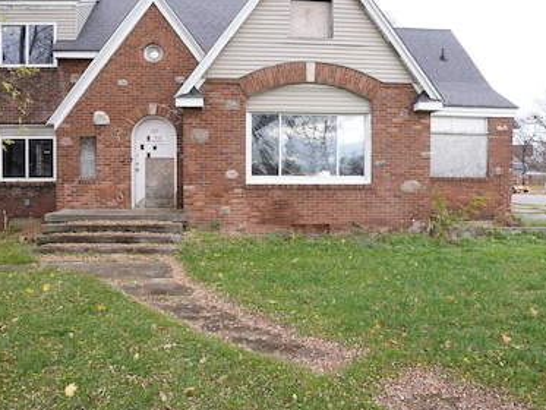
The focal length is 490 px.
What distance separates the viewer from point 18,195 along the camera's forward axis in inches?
550

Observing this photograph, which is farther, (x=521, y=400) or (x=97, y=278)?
(x=97, y=278)

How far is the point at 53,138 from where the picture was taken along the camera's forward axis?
46.2 ft

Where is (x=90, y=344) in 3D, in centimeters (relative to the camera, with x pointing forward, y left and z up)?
(466, 177, -135)

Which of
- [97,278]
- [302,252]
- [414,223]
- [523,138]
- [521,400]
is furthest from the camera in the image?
[523,138]

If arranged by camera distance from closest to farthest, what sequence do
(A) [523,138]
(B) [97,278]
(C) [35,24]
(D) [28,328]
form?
(D) [28,328], (B) [97,278], (C) [35,24], (A) [523,138]

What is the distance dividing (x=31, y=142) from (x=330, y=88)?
8941mm

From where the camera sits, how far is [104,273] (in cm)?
800

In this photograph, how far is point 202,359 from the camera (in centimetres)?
441

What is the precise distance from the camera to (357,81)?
11.4 meters

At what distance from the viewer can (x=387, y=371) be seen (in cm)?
433

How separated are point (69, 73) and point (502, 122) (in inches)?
534

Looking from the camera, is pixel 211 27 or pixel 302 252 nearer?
pixel 302 252

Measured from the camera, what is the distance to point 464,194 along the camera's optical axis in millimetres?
15799

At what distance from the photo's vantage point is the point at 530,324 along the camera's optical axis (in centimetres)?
551

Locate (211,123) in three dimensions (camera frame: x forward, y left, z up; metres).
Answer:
(11.09, 1.42, 1.87)

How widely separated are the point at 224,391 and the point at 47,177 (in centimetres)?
1234

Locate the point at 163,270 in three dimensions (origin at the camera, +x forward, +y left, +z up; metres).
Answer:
(8.28, 1.88, -1.11)

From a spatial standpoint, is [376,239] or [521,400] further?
[376,239]

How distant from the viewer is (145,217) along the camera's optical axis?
11.1m

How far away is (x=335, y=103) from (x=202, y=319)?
733 centimetres

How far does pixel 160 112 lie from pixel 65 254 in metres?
4.73

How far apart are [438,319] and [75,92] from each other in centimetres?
1030
